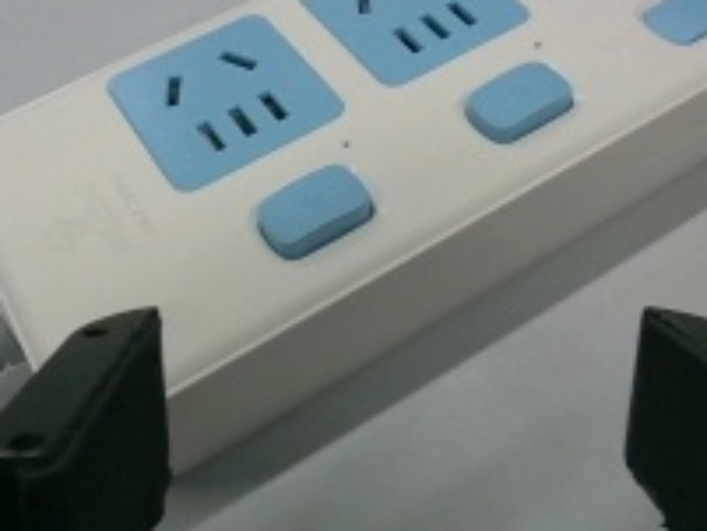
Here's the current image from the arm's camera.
Input: Need depth of the power strip @ [385, 110] from the camera. (Unit: inches) Leave out the unit.
Output: 5.4
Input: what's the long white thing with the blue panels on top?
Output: It's a power strip with blue sockets and switches.
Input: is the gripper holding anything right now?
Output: No, nothing in its grasp.
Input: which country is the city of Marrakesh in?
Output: Marrakesh is in Morocco.
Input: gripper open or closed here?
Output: Open
